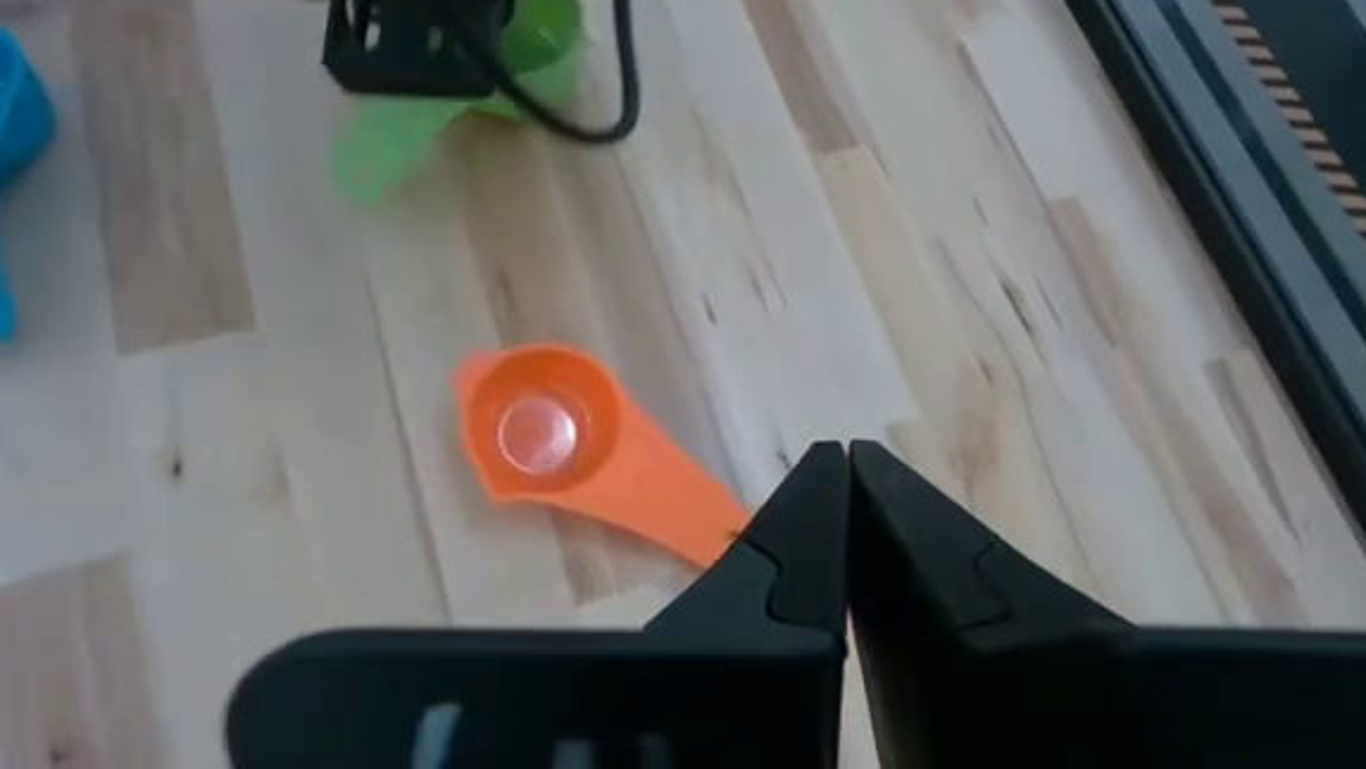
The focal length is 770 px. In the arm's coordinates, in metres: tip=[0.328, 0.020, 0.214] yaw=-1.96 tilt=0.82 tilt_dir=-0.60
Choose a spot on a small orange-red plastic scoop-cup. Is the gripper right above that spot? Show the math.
Small orange-red plastic scoop-cup: at (543, 436)
Spot straight below the gripper: (676, 618)
Gap right in the picture ≈ -0.059 m
Gap up in the picture ≈ 0.068 m
Picture right, in the arm's axes = (cos(yaw), sin(yaw)) = (cos(-1.96), sin(-1.96)) = (-0.379, -0.925)
Picture up, in the arm's axes = (-sin(yaw), cos(yaw)) = (0.925, -0.379)
Move = gap right · picture right + gap up · picture up = -0.059 · (-0.379, -0.925) + 0.068 · (0.925, -0.379) = (0.085, 0.029) m
Goal = tip + move = (0.328, 0.020) + (0.085, 0.029) = (0.413, 0.049) m
Distance to move = √(0.085² + 0.029²) = 0.090 m
Lined up (within 0.02 m)? 0.090 ≥ 0.02, so no
